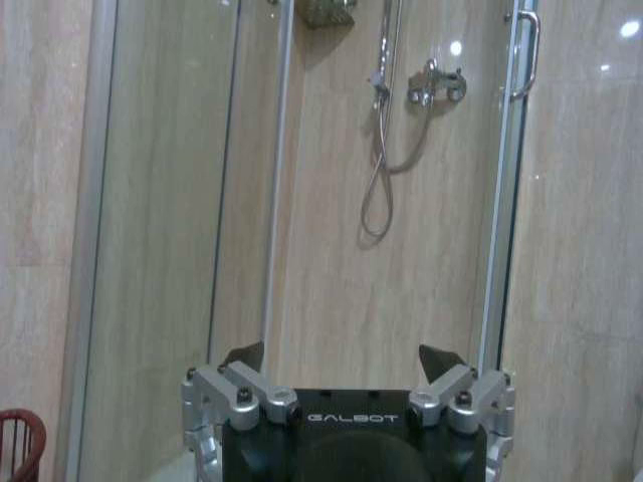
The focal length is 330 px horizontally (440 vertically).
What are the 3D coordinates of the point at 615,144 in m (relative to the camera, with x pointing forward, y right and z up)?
(0.951, 0.851, 0.223)

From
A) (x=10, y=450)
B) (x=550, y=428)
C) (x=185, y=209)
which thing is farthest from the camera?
(x=550, y=428)

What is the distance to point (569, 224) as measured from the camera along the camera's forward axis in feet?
3.236

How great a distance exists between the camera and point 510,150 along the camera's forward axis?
2.319 ft

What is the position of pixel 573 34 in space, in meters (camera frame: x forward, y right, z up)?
(1.010, 0.771, 0.494)

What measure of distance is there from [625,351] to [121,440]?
1.353m

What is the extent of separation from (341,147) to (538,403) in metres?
0.935

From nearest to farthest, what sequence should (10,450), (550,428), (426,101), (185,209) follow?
(10,450) < (185,209) < (550,428) < (426,101)

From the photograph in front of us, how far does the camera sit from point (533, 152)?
3.391 ft

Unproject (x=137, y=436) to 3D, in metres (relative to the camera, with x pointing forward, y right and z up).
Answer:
(0.800, -0.473, -0.358)

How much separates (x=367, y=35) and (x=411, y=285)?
0.751 meters

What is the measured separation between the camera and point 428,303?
1128 mm

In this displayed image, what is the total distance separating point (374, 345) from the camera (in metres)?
1.197

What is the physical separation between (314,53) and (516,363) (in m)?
1.149

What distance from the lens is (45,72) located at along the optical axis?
599 millimetres

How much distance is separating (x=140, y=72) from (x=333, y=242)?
766 mm

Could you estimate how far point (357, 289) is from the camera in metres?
1.232

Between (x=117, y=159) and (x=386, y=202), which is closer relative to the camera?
(x=117, y=159)

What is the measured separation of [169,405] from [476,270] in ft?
3.231

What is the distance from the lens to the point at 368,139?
1.244 m

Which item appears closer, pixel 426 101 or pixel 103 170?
pixel 103 170

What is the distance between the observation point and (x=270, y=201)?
23.38 inches

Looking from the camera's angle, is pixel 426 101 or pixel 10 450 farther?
pixel 426 101
